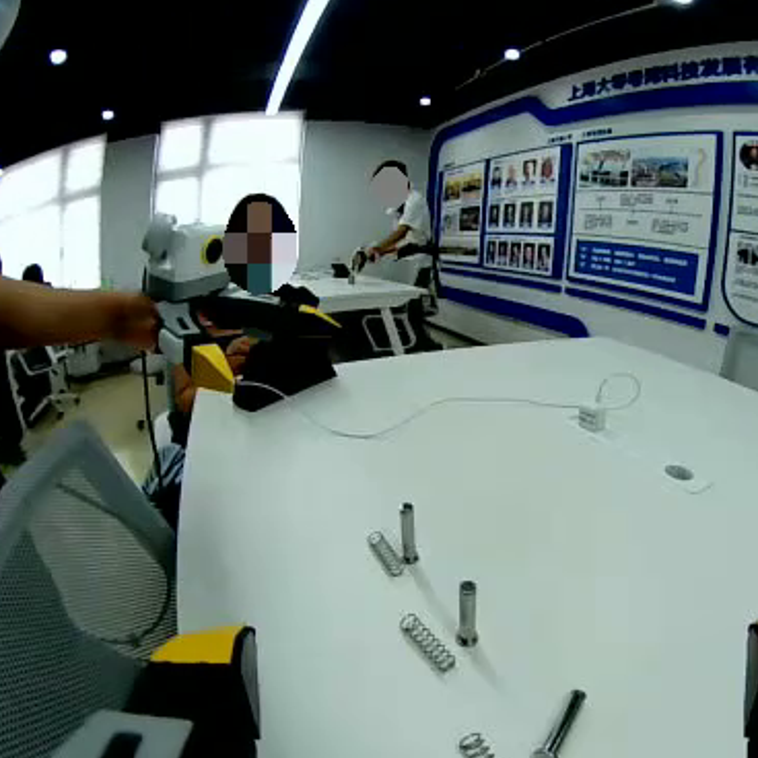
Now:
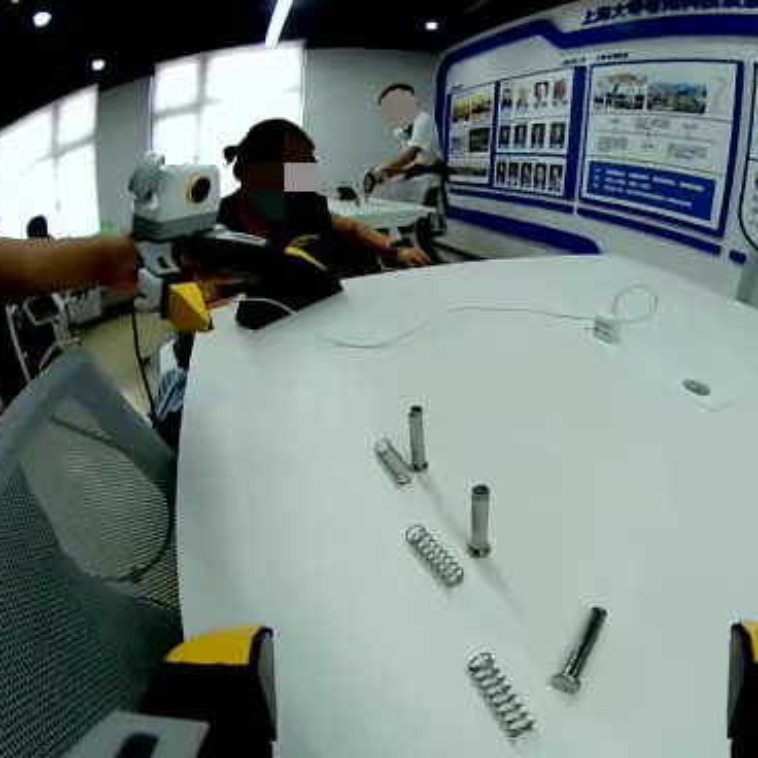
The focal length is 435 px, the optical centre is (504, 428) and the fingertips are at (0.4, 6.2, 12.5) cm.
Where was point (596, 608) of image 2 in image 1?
[576, 691]
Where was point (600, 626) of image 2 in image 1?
[578, 707]
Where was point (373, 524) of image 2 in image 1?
[367, 612]
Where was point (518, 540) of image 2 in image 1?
[505, 631]
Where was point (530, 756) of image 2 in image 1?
out of view
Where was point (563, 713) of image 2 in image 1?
out of view
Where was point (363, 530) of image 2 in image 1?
[358, 618]
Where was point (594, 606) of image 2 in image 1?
[574, 689]
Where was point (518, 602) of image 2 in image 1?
[505, 687]
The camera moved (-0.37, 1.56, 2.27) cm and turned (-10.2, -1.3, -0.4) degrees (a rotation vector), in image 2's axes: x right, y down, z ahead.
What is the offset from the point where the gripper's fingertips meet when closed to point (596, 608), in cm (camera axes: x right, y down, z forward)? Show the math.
Match in image 1: (576, 691)
Lens distortion: too large to triangulate
Depth by eye ≈ 25.2 cm
Right of the camera ≈ 5.8 cm
Down from the camera ≈ 11.3 cm
From the fingertips = (right, down, depth) - fingertips = (5.8, 11.3, 25.2) - (0.4, 6.2, 12.5) = (5.4, 5.1, 12.7) cm
Between the fingers? no
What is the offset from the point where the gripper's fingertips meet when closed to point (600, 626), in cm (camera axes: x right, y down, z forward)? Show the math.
Match in image 1: (578, 707)
Lens distortion: too large to triangulate
Depth by eye ≈ 24.4 cm
Right of the camera ≈ 5.9 cm
Down from the camera ≈ 12.2 cm
From the fingertips = (right, down, depth) - fingertips = (5.9, 12.2, 24.4) - (0.4, 6.2, 12.5) = (5.5, 6.0, 11.9) cm
Between the fingers? no
